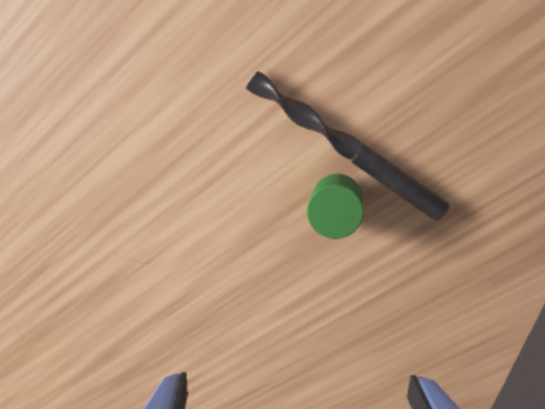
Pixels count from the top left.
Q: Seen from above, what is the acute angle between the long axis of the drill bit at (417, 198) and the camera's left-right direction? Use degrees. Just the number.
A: 34
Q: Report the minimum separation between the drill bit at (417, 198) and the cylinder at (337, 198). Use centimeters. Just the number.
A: 0.7
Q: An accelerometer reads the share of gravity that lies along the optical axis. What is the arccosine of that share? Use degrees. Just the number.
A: 17
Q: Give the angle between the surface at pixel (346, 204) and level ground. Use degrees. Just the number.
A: 0
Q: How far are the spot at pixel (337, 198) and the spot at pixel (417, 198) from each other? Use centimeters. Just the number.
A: 4.2
